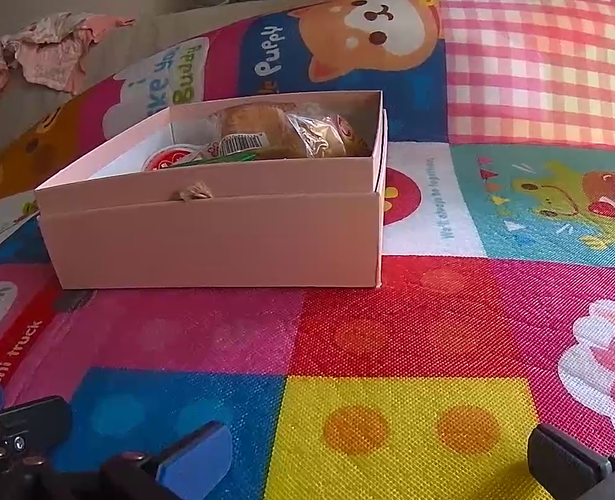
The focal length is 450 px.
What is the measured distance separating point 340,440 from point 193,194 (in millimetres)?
133

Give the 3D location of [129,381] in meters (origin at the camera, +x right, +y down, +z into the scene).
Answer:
(-0.081, 0.055, 0.187)

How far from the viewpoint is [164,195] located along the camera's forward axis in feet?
0.730

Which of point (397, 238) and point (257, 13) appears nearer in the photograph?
point (397, 238)

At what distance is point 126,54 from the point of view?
1.057 metres

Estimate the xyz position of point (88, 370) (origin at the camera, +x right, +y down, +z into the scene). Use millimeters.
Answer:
(-107, 52, 195)

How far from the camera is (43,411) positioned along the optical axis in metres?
0.136

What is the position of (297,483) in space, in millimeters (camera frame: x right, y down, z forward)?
(-5, 77, 138)

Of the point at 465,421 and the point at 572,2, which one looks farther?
the point at 572,2

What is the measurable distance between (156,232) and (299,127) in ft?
0.313

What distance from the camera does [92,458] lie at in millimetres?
145

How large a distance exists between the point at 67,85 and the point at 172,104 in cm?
90.2

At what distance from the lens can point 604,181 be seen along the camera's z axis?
0.328 m

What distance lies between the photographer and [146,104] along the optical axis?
45.8 centimetres

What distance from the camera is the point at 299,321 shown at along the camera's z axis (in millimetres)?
214

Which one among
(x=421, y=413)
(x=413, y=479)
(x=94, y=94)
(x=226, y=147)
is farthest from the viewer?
(x=94, y=94)

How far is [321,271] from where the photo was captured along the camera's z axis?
0.228 metres

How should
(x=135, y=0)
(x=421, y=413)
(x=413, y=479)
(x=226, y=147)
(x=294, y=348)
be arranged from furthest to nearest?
(x=135, y=0)
(x=226, y=147)
(x=294, y=348)
(x=421, y=413)
(x=413, y=479)

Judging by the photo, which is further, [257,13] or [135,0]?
[135,0]

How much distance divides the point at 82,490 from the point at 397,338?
0.150m

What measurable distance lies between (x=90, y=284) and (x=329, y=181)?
15.7 cm

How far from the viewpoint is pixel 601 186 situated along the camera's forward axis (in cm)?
32.2

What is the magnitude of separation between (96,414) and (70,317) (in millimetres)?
85
